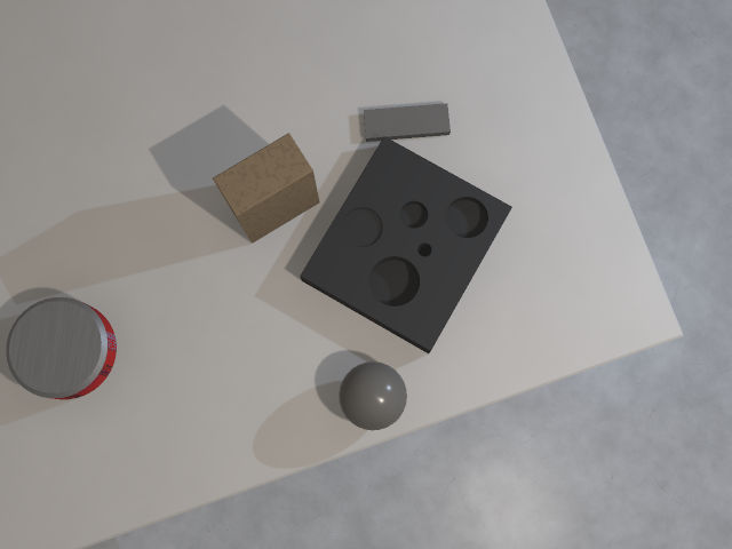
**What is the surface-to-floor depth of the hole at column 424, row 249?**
About 1.6 centimetres.

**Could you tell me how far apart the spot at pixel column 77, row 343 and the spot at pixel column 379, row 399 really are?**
About 25.6 centimetres.

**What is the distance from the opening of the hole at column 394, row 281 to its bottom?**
About 1.7 centimetres.

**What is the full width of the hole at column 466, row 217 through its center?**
About 3.7 centimetres.

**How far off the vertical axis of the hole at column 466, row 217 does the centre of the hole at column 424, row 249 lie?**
About 4.7 centimetres.

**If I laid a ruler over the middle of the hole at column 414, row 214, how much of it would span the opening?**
About 2.4 centimetres.

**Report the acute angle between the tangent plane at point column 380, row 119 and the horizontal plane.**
About 0°.

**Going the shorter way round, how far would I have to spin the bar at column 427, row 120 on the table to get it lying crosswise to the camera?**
About 5°.

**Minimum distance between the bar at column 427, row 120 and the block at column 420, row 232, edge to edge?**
About 0.4 centimetres.

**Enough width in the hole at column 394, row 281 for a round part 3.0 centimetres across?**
Yes.

